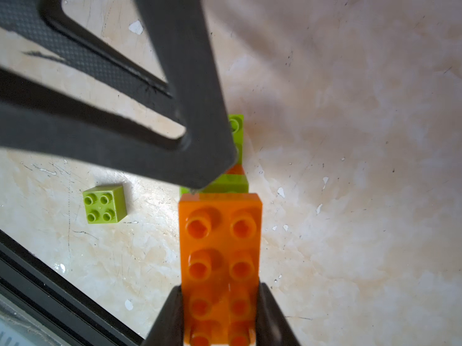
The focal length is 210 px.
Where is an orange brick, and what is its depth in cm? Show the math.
Pixel: (221, 256)
Opposite edges: (220, 193), (221, 344)
Size in the image = sqrt((221 - 220)^2 + (344 - 193)^2) = 151 px
Real size: about 6.0 cm
Distance from the camera = focal length * real size / size in the image = 210 * 6.0 / 151 = 8.3 cm
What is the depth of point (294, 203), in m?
0.209
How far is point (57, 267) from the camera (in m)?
0.244
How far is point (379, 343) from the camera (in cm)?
23.1
